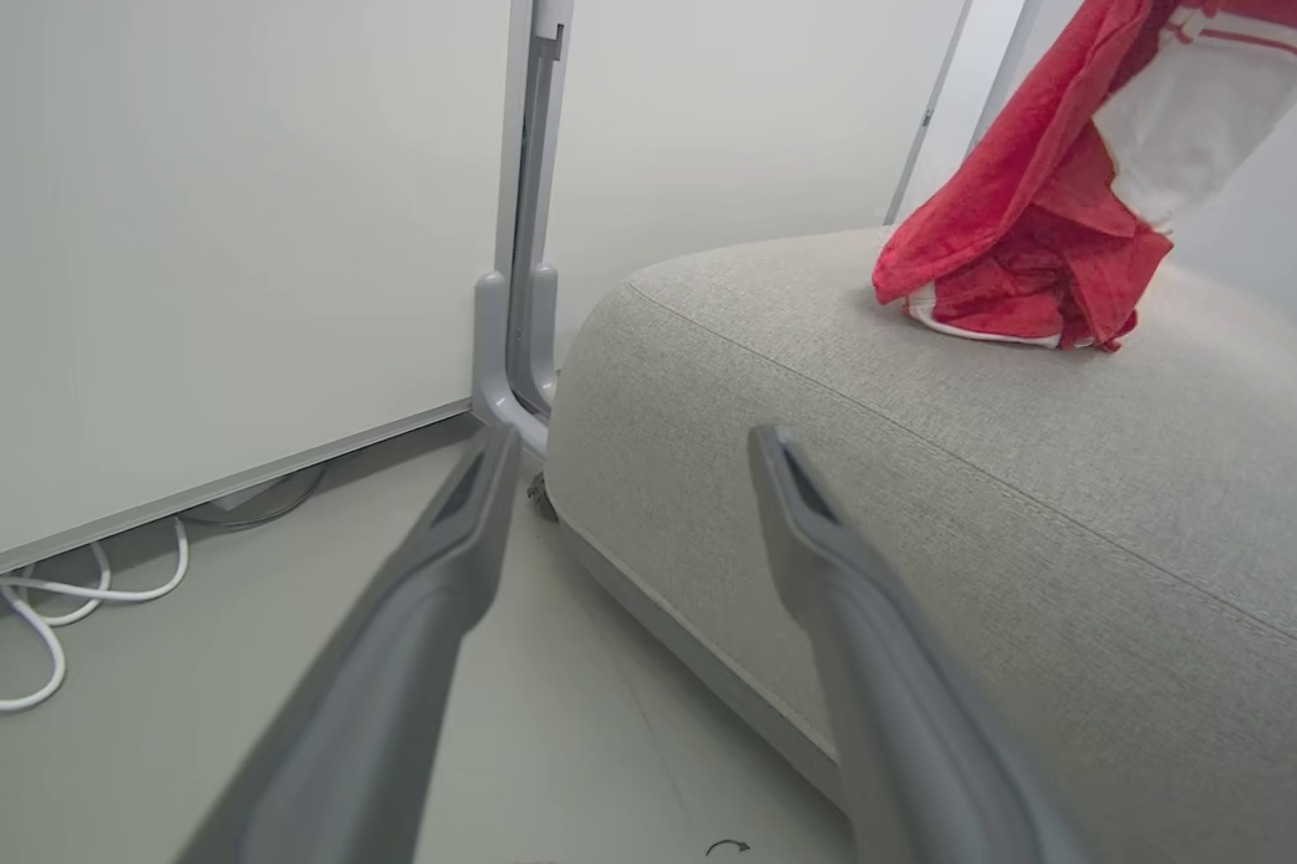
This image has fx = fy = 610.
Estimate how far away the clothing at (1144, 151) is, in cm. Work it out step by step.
Real size ~ 12.6 cm
Edges: (1034, 67), (1206, 198)
Apparent size = sqrt((1206 - 1034)**2 + (198 - 67)**2) = 216 px
Distance from the camera = focal length * real size / apparent size = 610 * 12.6 / 216 = 35.6 cm
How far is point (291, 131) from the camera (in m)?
0.480
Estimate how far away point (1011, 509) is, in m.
0.302
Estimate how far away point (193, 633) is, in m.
0.510
